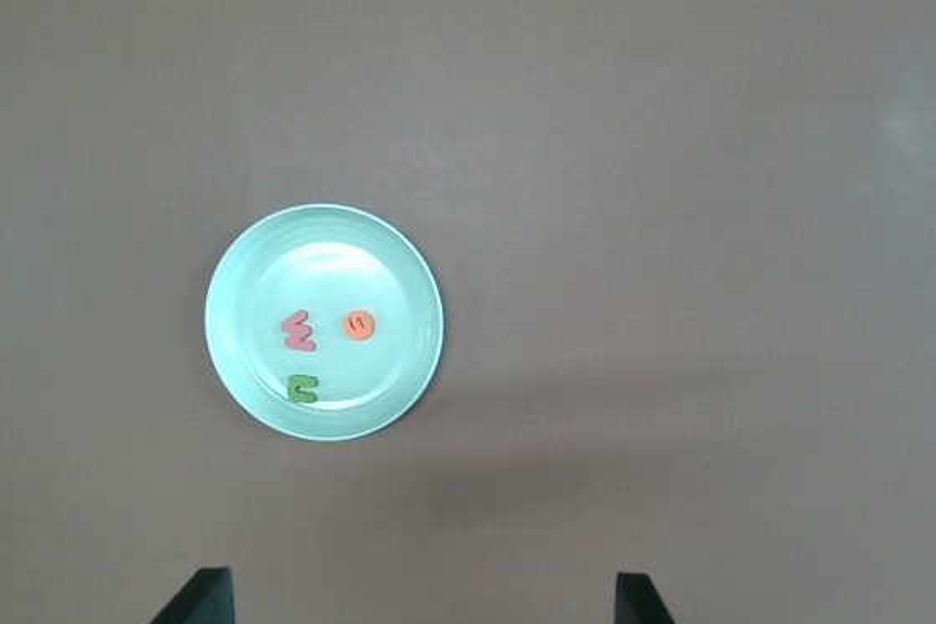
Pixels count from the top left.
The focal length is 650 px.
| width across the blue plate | 7.8 inches |
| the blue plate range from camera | 22.1 inches |
